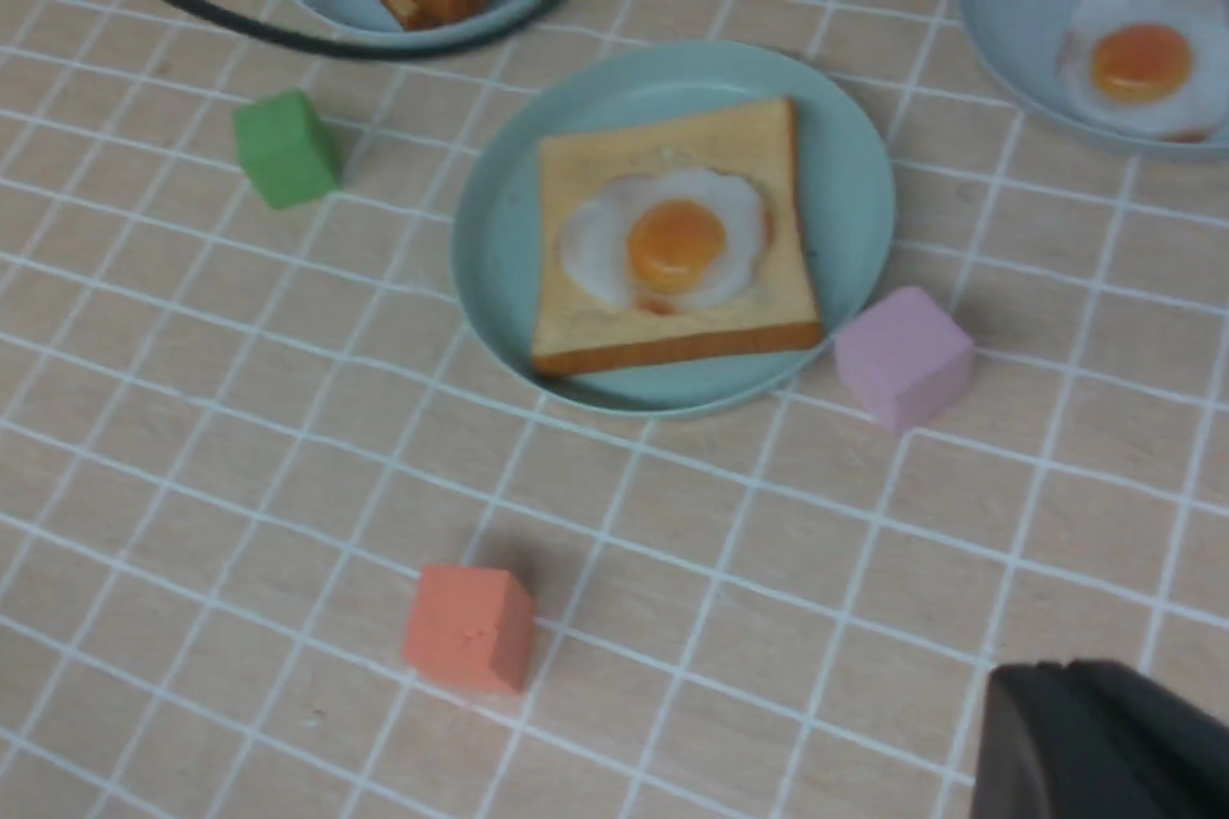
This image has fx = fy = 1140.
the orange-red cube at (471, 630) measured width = 1.9 inches
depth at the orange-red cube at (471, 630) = 16.0 inches
